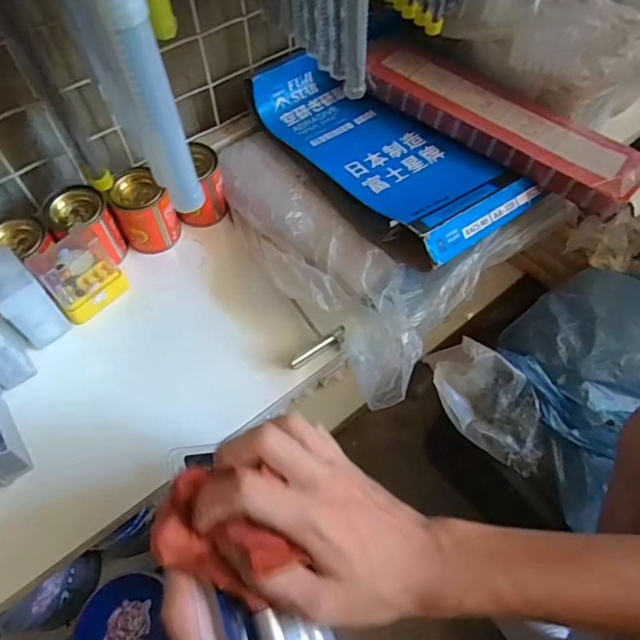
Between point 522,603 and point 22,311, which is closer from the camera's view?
point 522,603

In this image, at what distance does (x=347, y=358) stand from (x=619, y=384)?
0.324 meters

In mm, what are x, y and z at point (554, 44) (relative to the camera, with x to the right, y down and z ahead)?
(233, -274, 470)

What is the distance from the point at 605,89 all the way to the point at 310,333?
395 millimetres

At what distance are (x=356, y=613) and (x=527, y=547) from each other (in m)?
0.105

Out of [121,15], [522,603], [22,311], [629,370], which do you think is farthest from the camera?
[629,370]

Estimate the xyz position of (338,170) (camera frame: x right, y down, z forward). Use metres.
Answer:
(0.018, -0.149, 0.473)

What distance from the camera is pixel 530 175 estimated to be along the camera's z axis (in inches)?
18.46

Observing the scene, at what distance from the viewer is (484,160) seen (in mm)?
490

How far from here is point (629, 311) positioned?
54.5 centimetres

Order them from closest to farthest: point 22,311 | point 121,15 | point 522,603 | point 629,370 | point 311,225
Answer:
point 121,15 < point 522,603 < point 22,311 < point 311,225 < point 629,370

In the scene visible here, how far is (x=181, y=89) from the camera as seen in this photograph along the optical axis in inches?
20.25

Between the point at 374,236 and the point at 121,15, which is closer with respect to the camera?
the point at 121,15

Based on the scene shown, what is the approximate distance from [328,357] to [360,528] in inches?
7.75

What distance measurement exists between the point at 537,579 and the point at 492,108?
44.5 centimetres

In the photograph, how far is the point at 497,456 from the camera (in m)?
0.566

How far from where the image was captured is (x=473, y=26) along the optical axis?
48.3cm

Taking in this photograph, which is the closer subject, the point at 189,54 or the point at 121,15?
the point at 121,15

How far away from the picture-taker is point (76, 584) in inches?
21.88

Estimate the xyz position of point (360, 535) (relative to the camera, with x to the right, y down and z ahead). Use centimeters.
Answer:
(2.2, 11.9, 26.1)

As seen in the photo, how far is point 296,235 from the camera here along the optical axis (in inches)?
18.04

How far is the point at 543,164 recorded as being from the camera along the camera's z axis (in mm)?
458

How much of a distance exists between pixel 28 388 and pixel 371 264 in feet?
1.078
